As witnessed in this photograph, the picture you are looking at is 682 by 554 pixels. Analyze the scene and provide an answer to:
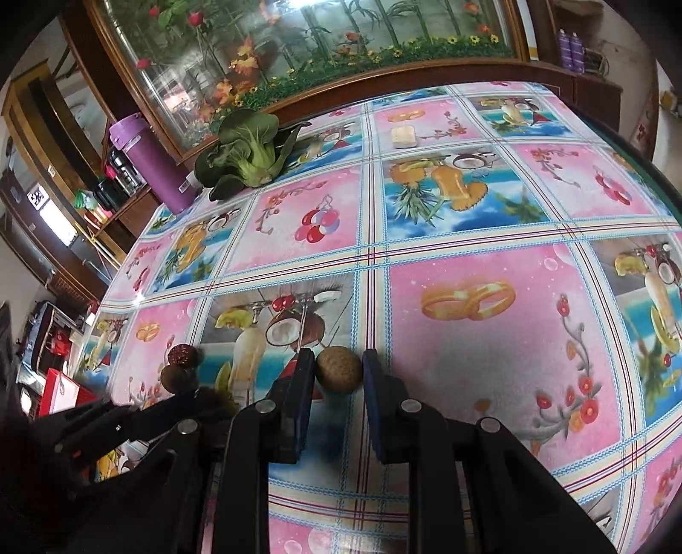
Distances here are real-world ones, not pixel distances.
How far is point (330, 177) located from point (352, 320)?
0.569ft

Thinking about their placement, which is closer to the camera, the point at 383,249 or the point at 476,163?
the point at 383,249

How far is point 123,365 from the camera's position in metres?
0.206

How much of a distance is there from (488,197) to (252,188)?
0.285 m

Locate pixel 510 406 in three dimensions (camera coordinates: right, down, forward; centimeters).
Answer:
(7.7, 5.3, 9.0)

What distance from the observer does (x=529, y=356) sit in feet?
0.325

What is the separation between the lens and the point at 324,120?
368mm

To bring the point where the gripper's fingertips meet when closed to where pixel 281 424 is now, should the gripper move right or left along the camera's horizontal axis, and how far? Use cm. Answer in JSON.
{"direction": "left", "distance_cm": 1.8}

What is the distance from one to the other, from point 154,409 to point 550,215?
286mm

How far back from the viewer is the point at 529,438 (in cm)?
7.8

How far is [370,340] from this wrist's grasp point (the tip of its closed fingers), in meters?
0.020

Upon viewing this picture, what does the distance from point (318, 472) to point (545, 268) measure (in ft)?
0.543

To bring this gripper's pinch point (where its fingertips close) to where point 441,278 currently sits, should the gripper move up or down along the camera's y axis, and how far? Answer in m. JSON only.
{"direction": "up", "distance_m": 0.042}

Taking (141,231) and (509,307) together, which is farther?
(141,231)

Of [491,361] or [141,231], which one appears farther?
[141,231]

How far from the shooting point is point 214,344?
174mm

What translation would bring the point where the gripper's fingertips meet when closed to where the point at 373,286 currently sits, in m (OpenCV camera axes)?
(0.020, -0.037, 0.027)

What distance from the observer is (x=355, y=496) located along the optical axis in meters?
0.090

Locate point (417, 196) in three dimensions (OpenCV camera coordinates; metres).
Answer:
(0.063, -0.072, 0.193)

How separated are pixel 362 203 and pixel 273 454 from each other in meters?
0.192

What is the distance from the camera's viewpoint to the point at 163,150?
0.335 meters

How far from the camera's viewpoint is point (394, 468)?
0.307ft

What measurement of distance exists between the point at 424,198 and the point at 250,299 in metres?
0.153

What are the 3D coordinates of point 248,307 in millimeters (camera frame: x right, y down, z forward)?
(-65, 14, 183)

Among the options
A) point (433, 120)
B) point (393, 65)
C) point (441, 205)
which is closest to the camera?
point (441, 205)

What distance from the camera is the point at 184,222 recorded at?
0.352m

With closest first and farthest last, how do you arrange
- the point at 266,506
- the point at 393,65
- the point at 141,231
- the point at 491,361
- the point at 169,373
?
the point at 266,506
the point at 491,361
the point at 169,373
the point at 393,65
the point at 141,231
